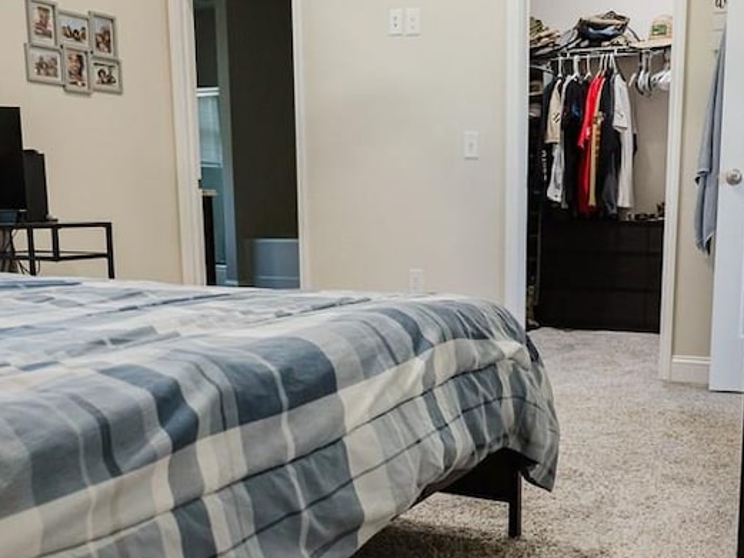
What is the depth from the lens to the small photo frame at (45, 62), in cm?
407.0
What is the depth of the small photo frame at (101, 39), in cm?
437.5
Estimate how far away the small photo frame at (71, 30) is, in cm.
421.5
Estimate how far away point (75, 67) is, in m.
4.250
